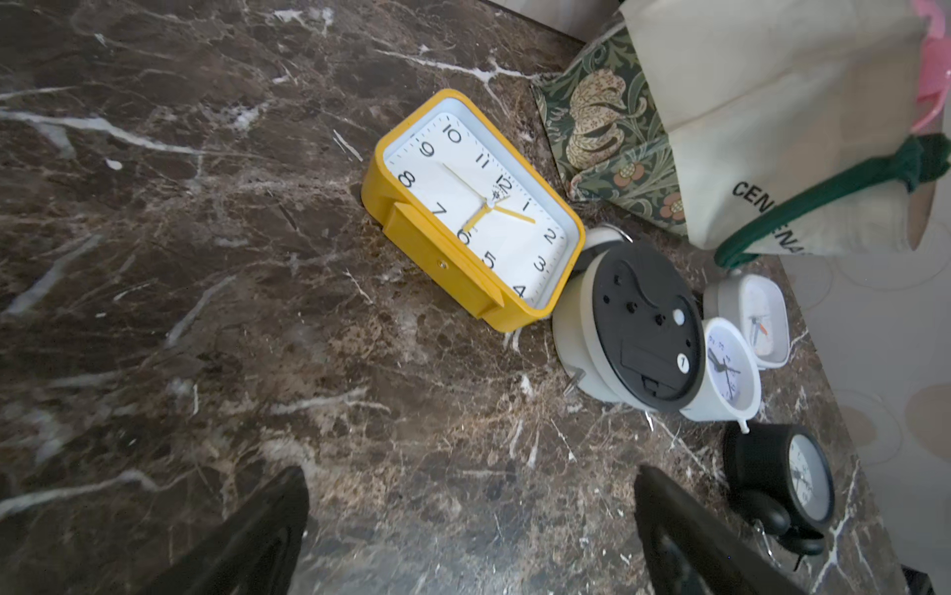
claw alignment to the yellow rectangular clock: 7 millimetres left, then 40 millimetres up.
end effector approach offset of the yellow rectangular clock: 166 millimetres.
